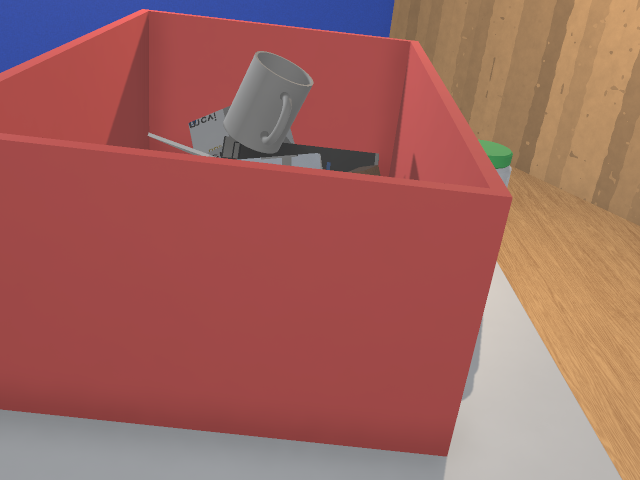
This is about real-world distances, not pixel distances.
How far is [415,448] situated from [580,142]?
3.395 meters

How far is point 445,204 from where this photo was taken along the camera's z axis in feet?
1.406

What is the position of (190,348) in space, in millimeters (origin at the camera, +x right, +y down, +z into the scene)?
(-94, 79, 484)

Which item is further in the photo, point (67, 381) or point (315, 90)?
point (315, 90)

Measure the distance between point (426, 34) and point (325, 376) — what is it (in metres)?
4.303

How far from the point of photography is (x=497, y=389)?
60.5cm

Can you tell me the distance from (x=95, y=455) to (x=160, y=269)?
0.488 ft

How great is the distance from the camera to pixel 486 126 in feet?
13.546

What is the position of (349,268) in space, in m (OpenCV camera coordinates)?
(0.020, 0.019, 0.451)

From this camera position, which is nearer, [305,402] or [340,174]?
[340,174]

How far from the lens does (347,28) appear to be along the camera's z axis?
459.3 cm

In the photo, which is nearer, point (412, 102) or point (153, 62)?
point (412, 102)

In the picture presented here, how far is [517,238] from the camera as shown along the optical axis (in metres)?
3.043

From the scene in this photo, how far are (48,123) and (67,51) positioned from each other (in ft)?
0.269

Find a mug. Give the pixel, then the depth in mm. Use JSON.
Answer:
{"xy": [267, 102], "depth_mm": 770}

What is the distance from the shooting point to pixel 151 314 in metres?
0.472

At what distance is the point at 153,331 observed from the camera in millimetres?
479

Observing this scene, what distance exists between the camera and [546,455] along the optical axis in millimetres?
534
